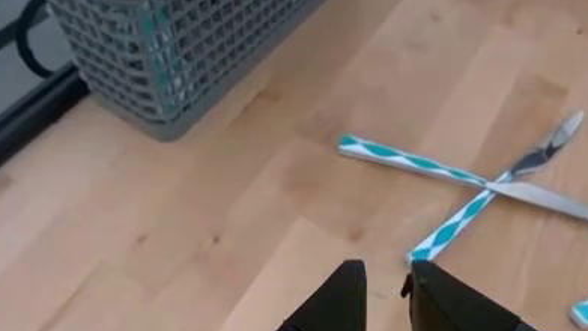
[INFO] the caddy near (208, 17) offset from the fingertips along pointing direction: 0.268 m
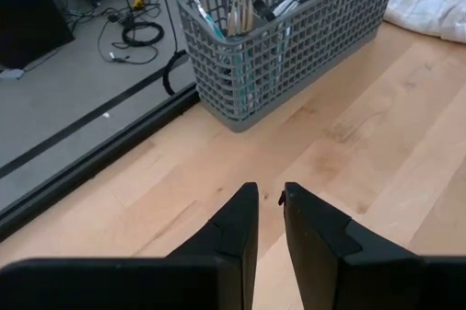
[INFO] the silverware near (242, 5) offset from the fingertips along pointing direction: 0.179 m
